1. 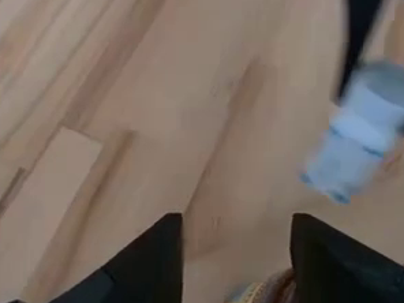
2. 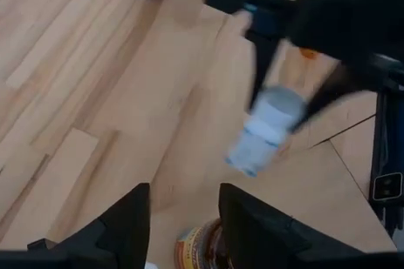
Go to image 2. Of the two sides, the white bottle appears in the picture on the right.
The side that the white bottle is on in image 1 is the right.
